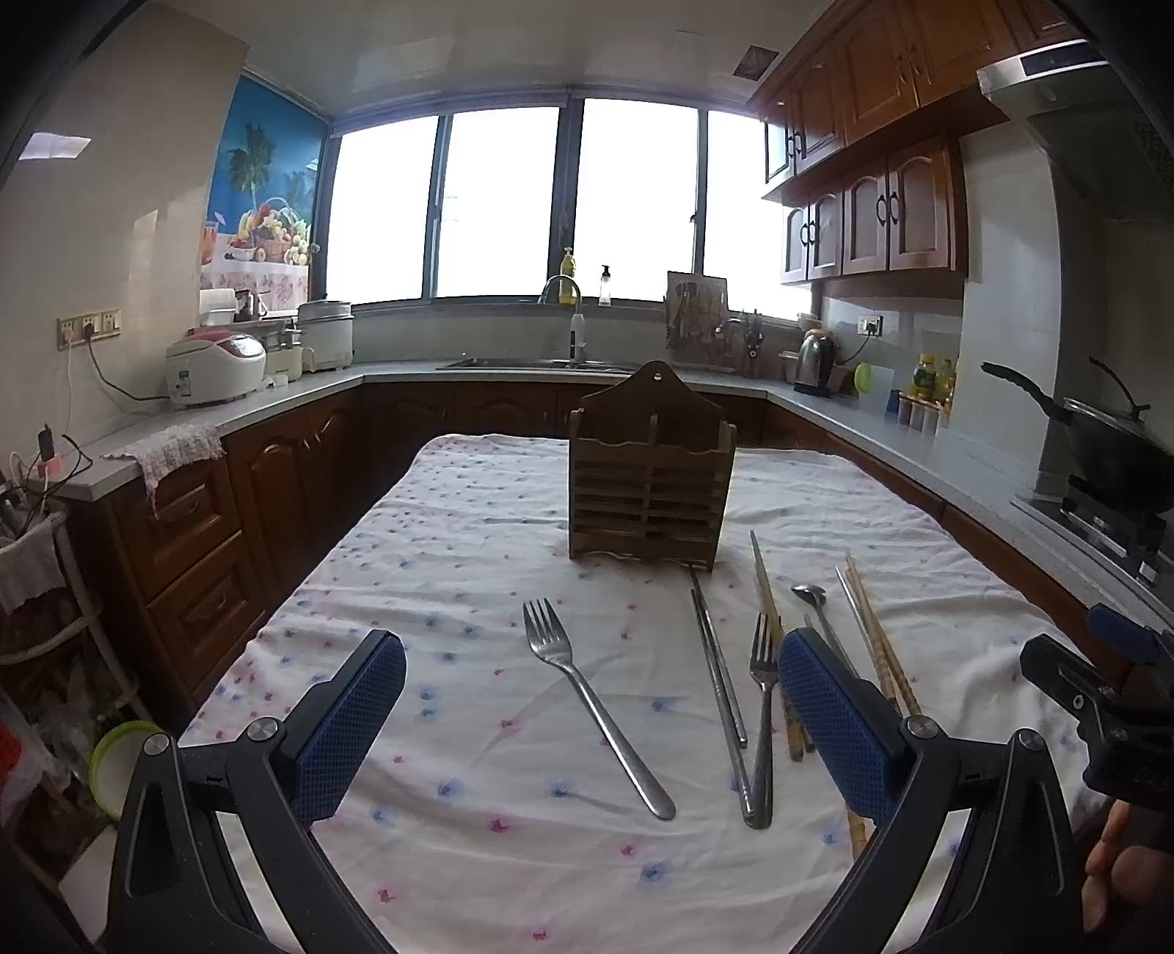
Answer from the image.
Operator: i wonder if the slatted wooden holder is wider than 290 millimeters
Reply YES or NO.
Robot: NO
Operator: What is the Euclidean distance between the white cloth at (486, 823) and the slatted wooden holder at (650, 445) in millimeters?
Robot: 306
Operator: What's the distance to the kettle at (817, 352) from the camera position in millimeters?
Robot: 1415
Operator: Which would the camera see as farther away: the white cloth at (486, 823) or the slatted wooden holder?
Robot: slatted wooden holder
